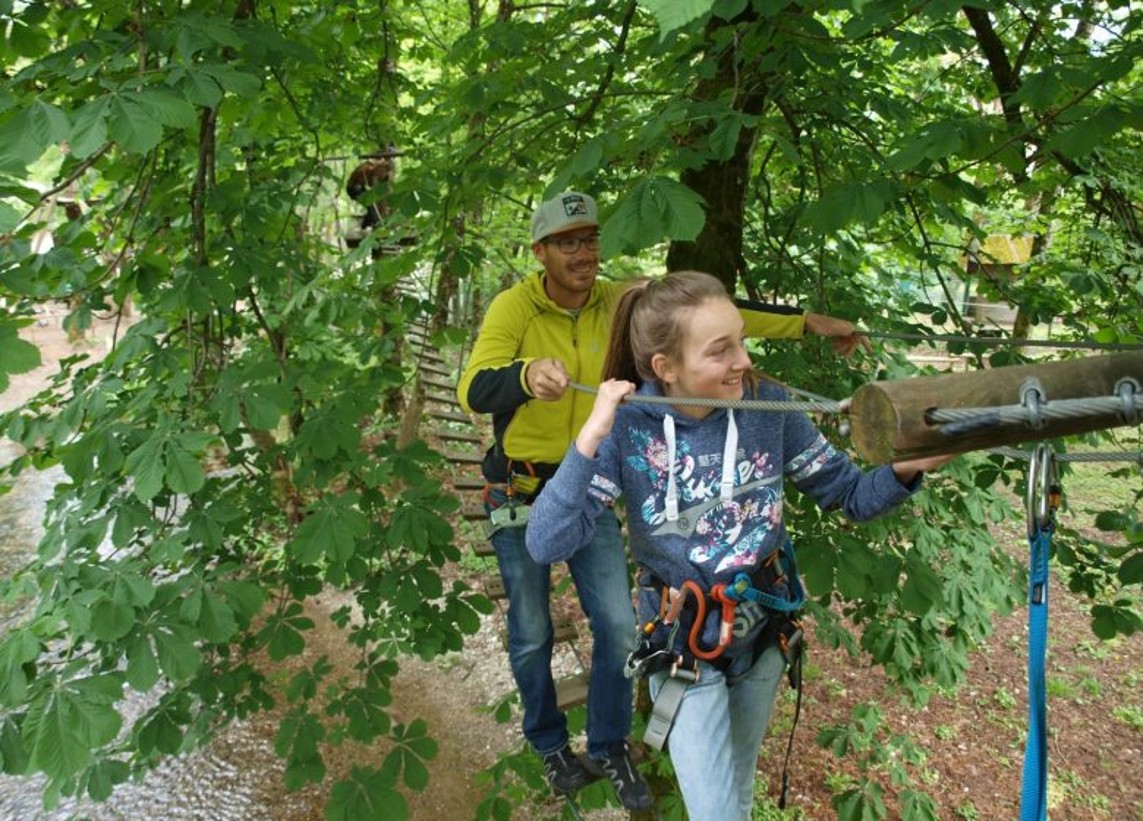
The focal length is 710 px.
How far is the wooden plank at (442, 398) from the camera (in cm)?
799.6
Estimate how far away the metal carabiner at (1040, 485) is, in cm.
92.3
